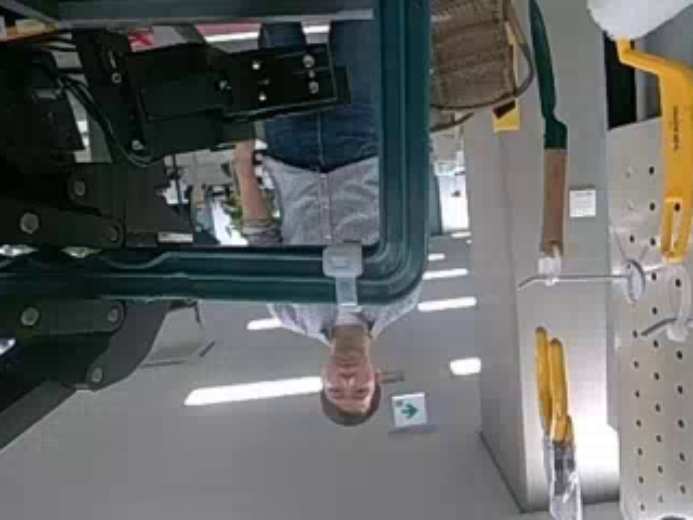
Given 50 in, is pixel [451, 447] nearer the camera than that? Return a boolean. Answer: false
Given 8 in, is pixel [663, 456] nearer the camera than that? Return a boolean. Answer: false
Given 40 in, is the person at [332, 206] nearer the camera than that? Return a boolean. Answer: false
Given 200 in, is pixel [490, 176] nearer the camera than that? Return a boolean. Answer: true
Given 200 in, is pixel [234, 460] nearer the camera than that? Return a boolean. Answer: true
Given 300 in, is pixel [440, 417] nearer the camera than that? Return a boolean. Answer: true
